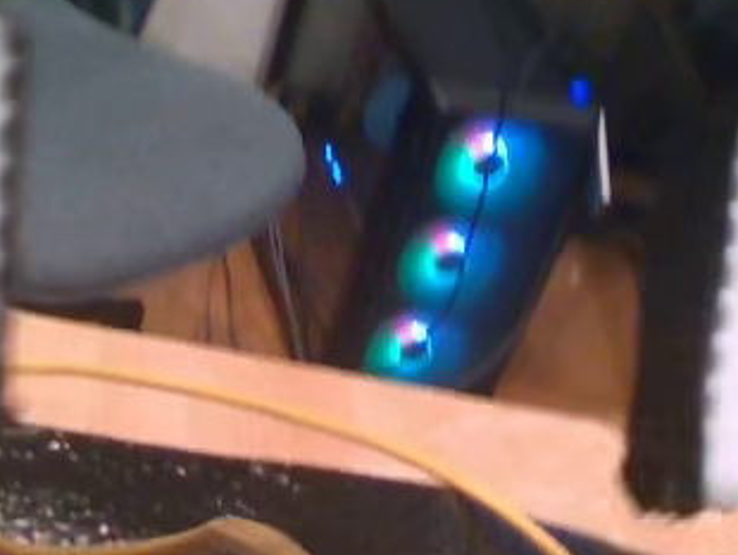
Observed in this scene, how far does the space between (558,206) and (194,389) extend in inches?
45.12

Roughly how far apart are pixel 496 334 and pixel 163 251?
69.2 centimetres

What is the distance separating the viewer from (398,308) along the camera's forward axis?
5.951 feet

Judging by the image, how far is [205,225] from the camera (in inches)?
51.92

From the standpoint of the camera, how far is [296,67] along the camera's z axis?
2.23 meters

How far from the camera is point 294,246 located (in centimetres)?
215.2

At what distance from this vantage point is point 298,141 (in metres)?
1.50

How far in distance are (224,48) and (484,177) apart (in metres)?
0.71

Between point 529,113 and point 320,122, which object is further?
point 320,122

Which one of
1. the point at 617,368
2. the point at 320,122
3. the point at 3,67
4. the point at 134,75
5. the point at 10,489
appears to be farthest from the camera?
the point at 617,368

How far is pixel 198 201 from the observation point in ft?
4.42

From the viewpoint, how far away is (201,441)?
0.63 meters

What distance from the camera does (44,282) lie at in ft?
3.96

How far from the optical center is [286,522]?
0.51 meters

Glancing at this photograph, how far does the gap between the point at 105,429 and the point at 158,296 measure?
60.50 inches

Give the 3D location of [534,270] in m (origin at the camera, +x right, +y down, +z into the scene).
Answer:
(0.205, -0.009, 1.807)

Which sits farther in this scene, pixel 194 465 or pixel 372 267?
pixel 372 267

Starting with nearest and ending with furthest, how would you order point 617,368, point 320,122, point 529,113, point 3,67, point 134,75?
point 3,67 → point 134,75 → point 529,113 → point 320,122 → point 617,368

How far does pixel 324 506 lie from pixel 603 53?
1.46 metres

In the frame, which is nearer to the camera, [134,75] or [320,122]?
[134,75]

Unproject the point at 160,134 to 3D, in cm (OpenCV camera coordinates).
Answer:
(-20.1, -13.7, 141.2)

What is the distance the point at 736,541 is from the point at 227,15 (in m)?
1.65

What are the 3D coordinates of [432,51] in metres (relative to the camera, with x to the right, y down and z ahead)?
(0.075, -0.268, 1.753)
